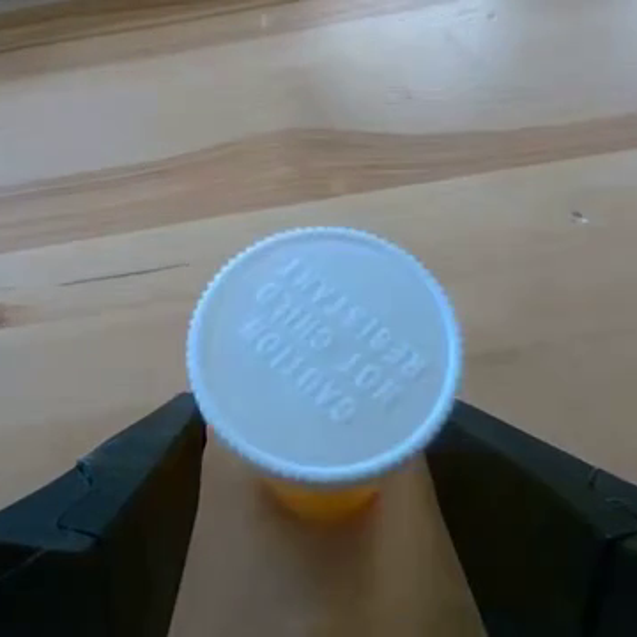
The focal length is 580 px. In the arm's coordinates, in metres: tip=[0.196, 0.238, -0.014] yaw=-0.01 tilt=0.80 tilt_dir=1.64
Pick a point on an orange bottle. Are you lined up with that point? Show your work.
Orange bottle: pixel (324, 361)
Where the gripper would land if it went straight down: (327, 423)
Error right in the picture ~ 0.000 m
Error up in the picture ~ -0.011 m (measured parallel to the ground, though from here the point appears above the landing spot)
Picture right, in the arm's axes = (cos(yaw), sin(yaw)) = (cos(-0.01), sin(-0.01)) = (1.000, -0.010)
Picture up, in the arm's axes = (-sin(yaw), cos(yaw)) = (0.010, 1.000)
Move = error right * picture right + error up * picture up = 0.000 * (1.000, -0.010) + (-0.011) * (0.010, 1.000) = (0.000, -0.011) m
New position = tip + move = (0.196, 0.238) + (0.000, -0.011) = (0.196, 0.227) m
Distance to move = sqrt(0.000**2 + (-0.011)**2) = 0.011 m
Lined up (within 0.02 m)? 0.011 < 0.02, so yes
